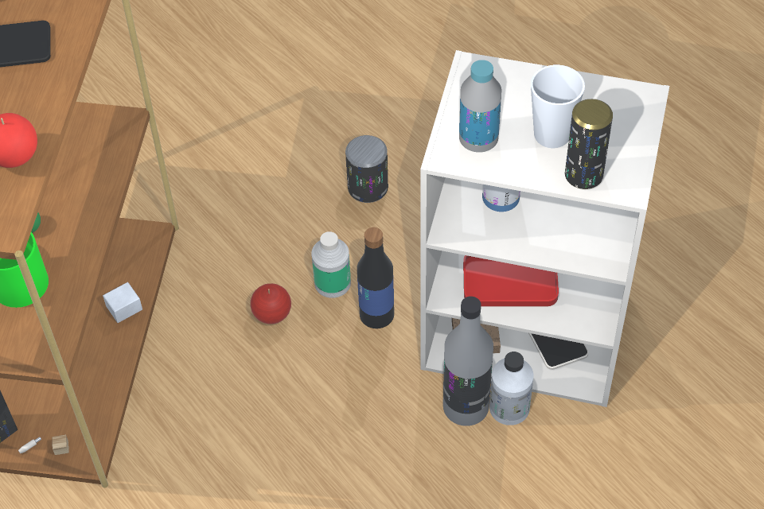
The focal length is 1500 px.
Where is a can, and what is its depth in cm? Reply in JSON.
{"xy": [588, 143], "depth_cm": 197.4}
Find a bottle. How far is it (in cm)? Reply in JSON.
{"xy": [331, 266], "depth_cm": 253.3}
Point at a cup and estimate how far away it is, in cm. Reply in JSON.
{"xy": [555, 103], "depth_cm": 201.2}
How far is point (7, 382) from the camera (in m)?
2.504
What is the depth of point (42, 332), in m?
2.190
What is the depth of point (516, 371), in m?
2.353
